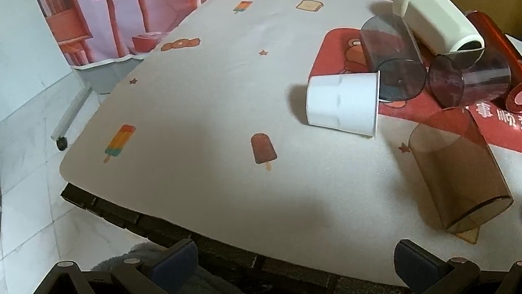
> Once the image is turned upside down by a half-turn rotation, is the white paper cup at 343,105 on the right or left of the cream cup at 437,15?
Right.
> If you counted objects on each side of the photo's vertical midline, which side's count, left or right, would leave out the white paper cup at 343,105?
Left.
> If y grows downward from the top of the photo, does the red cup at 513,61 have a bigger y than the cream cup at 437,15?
Yes.
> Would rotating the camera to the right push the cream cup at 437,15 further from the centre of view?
No.
